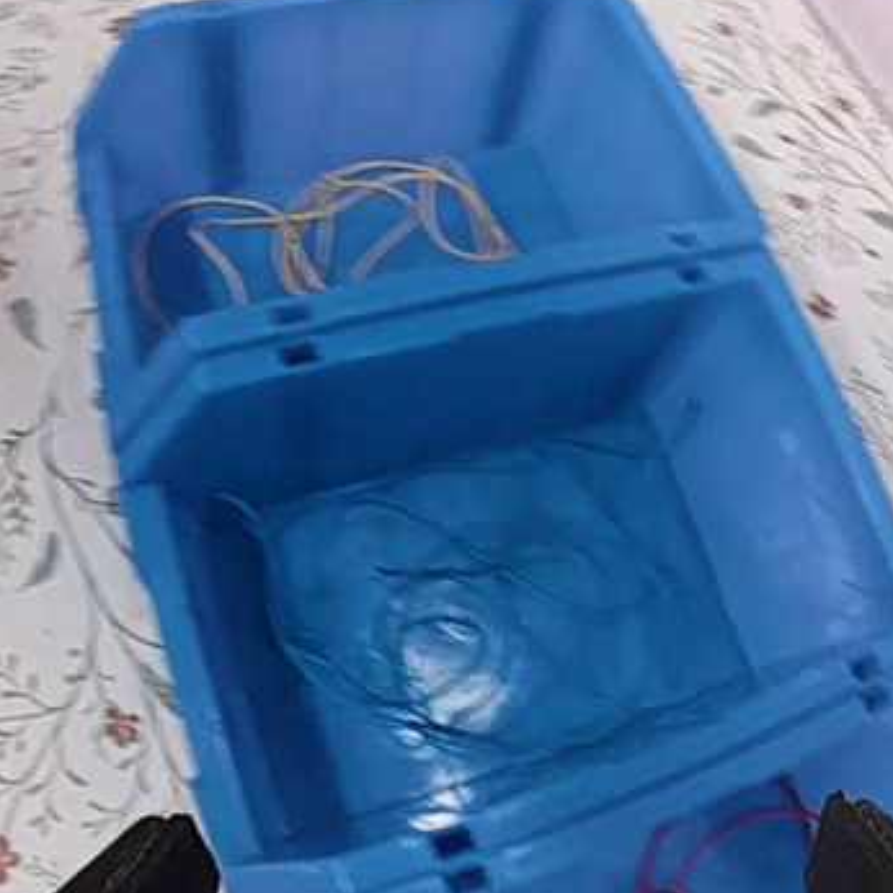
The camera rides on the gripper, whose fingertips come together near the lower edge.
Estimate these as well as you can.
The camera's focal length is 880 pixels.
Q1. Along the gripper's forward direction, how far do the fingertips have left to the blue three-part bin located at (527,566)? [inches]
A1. 9.0 inches.

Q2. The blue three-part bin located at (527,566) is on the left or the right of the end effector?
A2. Right.

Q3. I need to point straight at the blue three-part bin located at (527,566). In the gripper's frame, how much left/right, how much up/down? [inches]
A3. Right: 0.5 inches, down: 4.7 inches.

